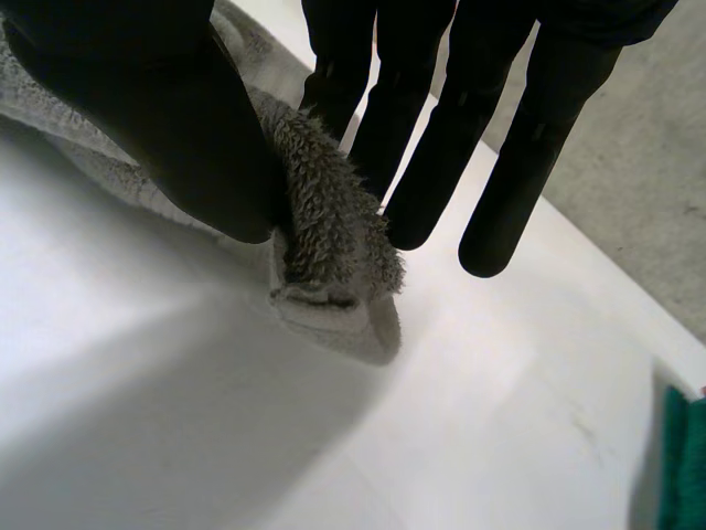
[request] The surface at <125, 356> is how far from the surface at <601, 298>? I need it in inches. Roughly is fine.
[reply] 18 in.
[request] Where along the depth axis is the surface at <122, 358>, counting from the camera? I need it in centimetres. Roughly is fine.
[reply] 16 cm.
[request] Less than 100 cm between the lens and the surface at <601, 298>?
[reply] Yes.
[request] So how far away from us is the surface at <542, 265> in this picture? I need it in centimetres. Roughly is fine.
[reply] 42 cm.
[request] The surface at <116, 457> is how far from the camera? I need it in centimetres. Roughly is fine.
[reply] 14 cm.
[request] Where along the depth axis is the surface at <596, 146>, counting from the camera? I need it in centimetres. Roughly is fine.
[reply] 57 cm.
